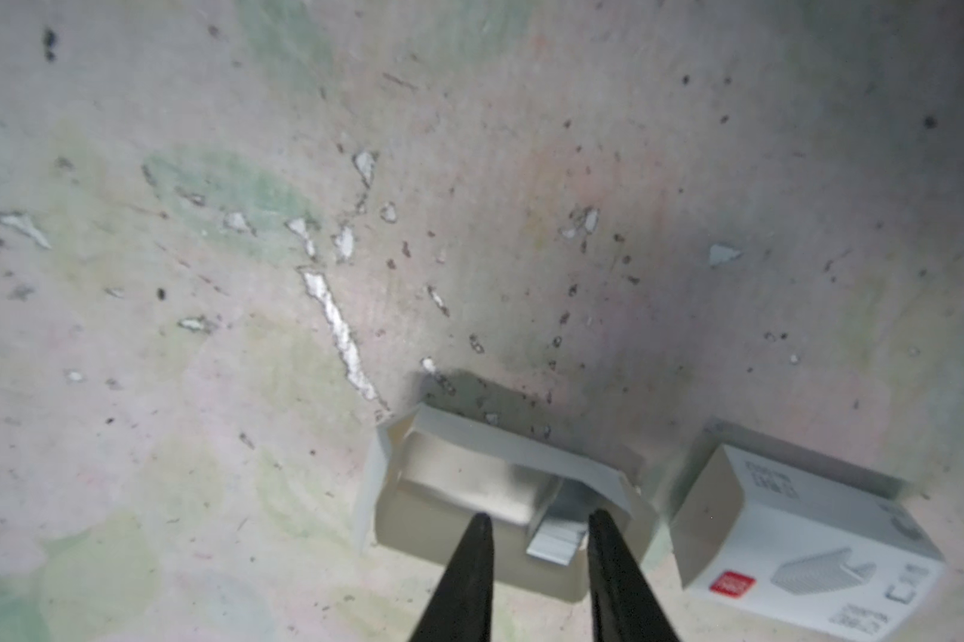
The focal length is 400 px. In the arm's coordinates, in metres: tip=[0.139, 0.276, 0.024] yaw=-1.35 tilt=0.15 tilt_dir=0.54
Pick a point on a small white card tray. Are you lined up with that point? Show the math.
Small white card tray: at (498, 437)
Spot straight below the gripper: (532, 521)
Error right in the image ≈ -0.008 m
Error up in the image ≈ 0.017 m
Image right, in the arm's axes = (cos(yaw), sin(yaw)) = (cos(-1.35), sin(-1.35)) = (0.219, -0.976)
Image up, in the arm's axes = (-sin(yaw), cos(yaw)) = (0.976, 0.219)
Move = error right · image right + error up · image up = -0.008 · (0.219, -0.976) + 0.017 · (0.976, 0.219) = (0.015, 0.012) m
Goal = tip + move = (0.139, 0.276) + (0.015, 0.012) = (0.154, 0.288) m
Distance to move = √(0.015² + 0.012²) = 0.019 m
Lined up (within 0.02 m)? 0.019 < 0.02, so yes
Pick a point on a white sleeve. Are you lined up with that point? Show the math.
White sleeve: at (809, 553)
Spot straight below the gripper: (532, 521)
Error right in the image ≈ 0.064 m
Error up in the image ≈ -0.003 m
Image right, in the arm's axes = (cos(yaw), sin(yaw)) = (cos(-1.35), sin(-1.35)) = (0.219, -0.976)
Image up, in the arm's axes = (-sin(yaw), cos(yaw)) = (0.976, 0.219)
Move = error right · image right + error up · image up = 0.064 · (0.219, -0.976) + (-0.003) · (0.976, 0.219) = (0.011, -0.063) m
Goal = tip + move = (0.139, 0.276) + (0.011, -0.063) = (0.150, 0.213) m
Distance to move = √(0.011² + (-0.063)²) = 0.064 m
Lined up (within 0.02 m)? 0.064 ≥ 0.02, so no
